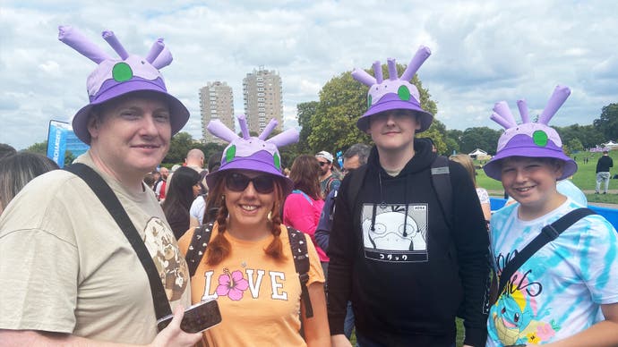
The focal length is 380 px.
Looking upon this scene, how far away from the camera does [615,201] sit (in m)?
14.3

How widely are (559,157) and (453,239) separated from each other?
76 centimetres

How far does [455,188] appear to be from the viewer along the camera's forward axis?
227 cm

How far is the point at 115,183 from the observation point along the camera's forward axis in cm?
167

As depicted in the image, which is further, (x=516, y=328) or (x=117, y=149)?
(x=516, y=328)

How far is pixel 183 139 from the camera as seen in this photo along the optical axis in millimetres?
63719

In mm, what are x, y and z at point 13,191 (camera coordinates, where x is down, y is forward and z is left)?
(118, 2428, 1901)

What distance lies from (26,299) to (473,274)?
217 centimetres

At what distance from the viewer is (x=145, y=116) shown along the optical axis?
167cm

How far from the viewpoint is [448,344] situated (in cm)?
231

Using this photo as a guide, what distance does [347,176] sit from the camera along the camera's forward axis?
8.77ft

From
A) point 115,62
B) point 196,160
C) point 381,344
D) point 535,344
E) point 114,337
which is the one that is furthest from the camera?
point 196,160

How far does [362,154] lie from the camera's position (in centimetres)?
504

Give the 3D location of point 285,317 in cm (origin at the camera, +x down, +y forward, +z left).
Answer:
(80, 209, 13)

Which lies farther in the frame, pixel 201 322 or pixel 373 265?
pixel 373 265

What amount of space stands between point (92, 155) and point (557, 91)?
266 cm

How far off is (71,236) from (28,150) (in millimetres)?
1894

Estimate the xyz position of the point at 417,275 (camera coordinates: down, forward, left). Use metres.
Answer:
(0.61, 2.24, -0.65)

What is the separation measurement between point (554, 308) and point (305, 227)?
8.94 ft

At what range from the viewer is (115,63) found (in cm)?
166

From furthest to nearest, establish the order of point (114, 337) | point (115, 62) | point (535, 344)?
point (535, 344)
point (115, 62)
point (114, 337)

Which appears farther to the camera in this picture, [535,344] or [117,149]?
[535,344]

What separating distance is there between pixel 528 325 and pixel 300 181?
9.56ft
